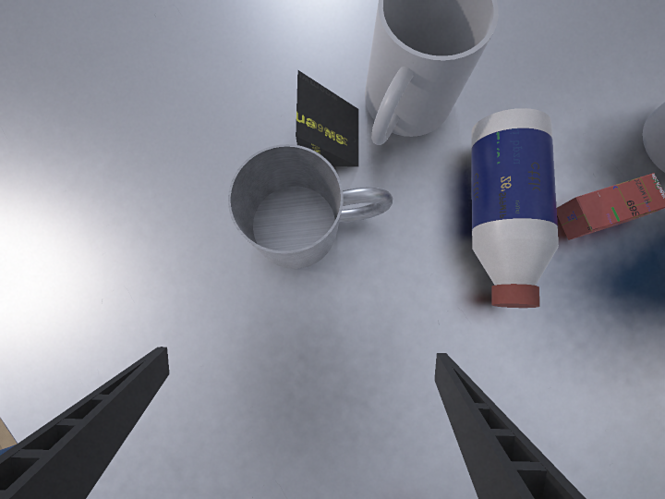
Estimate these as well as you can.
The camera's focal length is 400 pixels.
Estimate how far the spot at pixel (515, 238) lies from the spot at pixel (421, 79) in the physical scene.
around 120 mm
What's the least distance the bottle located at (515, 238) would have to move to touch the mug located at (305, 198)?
around 62 mm
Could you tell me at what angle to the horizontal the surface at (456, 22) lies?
around 90°
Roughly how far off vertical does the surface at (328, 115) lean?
around 44°
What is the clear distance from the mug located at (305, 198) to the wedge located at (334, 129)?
around 18 mm
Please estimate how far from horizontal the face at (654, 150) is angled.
around 85°
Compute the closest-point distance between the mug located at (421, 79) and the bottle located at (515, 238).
around 23 mm
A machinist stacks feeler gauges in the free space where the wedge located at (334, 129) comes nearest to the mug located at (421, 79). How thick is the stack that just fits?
around 7 mm
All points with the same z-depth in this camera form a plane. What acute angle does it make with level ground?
around 12°
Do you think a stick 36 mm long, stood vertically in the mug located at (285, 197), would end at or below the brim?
yes
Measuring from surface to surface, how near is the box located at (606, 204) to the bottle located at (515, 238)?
around 18 mm
